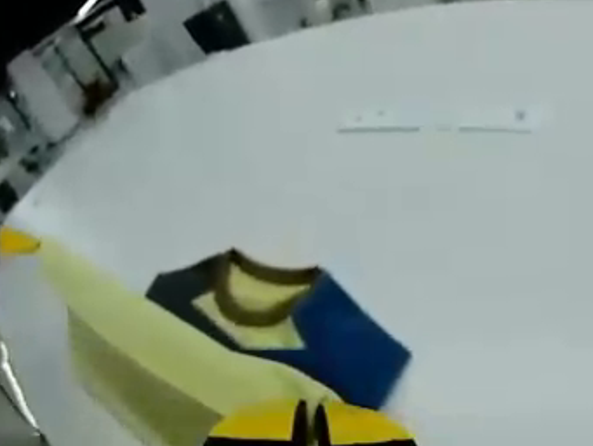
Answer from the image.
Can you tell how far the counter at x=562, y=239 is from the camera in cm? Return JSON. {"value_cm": 25.5}
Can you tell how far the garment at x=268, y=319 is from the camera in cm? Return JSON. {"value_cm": 32.6}
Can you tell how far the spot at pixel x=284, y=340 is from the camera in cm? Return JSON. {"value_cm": 30.1}
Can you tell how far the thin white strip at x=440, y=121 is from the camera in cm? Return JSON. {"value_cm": 44.2}
